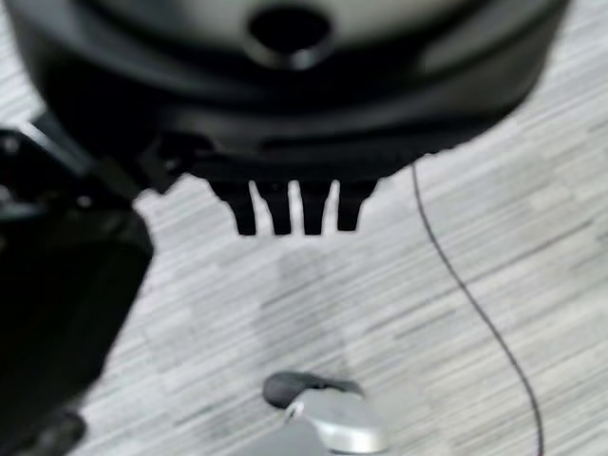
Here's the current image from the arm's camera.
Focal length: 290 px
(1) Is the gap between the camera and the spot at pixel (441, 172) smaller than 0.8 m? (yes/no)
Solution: yes
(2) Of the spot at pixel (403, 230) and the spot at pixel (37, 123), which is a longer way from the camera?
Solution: the spot at pixel (403, 230)
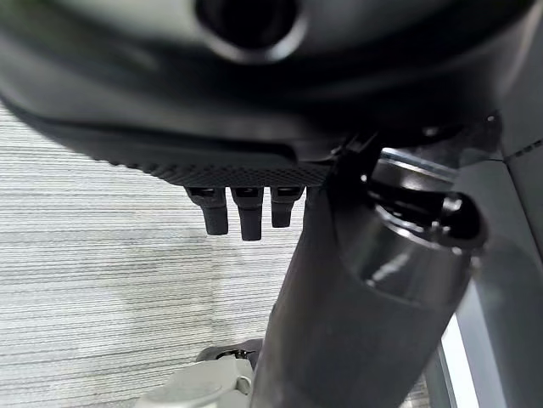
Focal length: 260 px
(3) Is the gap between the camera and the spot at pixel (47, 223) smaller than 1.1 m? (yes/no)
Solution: yes
